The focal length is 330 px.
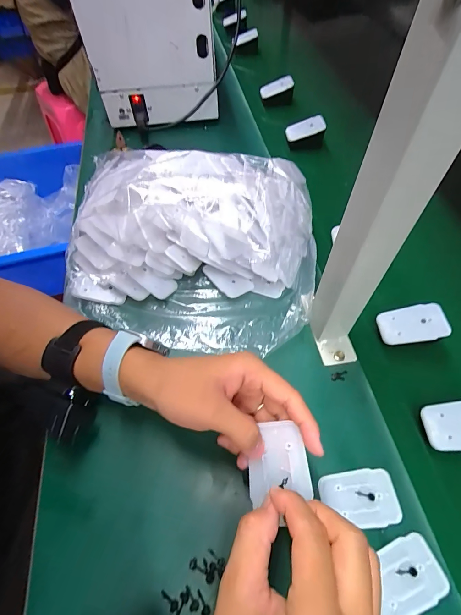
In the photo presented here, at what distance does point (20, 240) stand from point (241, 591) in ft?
2.65

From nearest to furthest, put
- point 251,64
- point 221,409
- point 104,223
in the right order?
point 221,409
point 104,223
point 251,64

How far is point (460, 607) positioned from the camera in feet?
0.84

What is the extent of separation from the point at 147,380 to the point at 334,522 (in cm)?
16.1

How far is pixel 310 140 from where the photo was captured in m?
0.58

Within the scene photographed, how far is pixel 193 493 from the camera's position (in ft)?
1.01

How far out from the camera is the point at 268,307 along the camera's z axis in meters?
0.41

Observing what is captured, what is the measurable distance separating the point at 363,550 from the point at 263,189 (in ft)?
1.18

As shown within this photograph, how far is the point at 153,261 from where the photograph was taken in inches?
16.19

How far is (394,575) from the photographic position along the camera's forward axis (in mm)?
264

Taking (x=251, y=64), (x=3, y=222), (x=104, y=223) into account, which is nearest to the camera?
(x=104, y=223)

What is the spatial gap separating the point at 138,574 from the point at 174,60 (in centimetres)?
71.3

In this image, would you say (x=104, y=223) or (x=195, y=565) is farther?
(x=104, y=223)

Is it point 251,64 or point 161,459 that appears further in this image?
point 251,64

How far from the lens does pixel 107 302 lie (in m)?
0.42

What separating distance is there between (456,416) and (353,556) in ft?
0.67

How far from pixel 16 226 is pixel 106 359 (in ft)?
2.11

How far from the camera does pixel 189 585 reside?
0.27 m

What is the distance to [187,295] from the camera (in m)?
0.42

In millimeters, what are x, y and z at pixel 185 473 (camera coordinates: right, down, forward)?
(-45, 164, 321)

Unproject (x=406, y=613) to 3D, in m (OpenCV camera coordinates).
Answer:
(0.136, 0.237, 0.252)

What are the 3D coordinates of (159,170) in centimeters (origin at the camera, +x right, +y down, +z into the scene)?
(-9.0, -17.4, 41.2)
